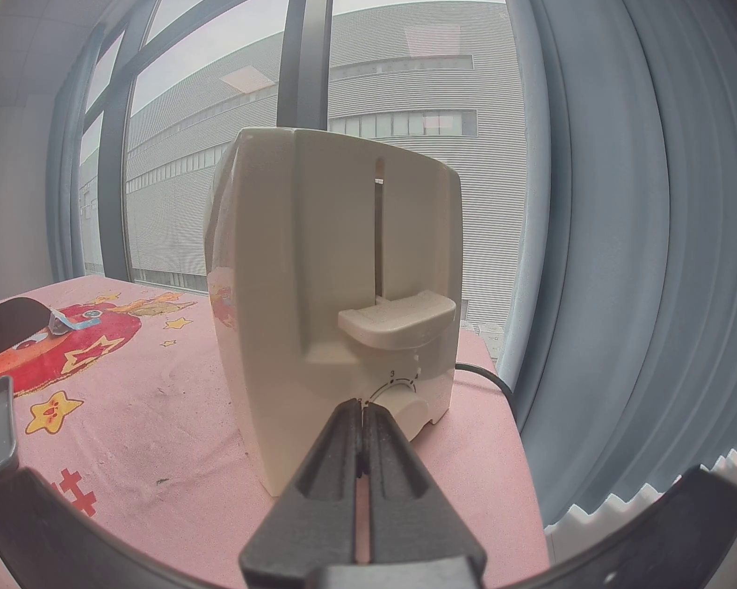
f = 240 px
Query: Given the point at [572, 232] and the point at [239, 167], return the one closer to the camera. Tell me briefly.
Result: Pretty sure it's the point at [239, 167].
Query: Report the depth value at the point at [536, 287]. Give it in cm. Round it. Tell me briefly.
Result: Its depth is about 39 cm.
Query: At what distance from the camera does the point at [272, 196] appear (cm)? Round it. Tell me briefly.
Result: Roughly 7 cm from the viewpoint.
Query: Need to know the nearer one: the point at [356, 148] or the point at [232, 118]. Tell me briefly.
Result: It looks like the point at [356, 148] is nearer.
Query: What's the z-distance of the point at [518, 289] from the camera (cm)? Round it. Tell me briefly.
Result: I'd say 43 cm.
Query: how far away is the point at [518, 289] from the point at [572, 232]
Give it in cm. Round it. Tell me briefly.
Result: 15 cm
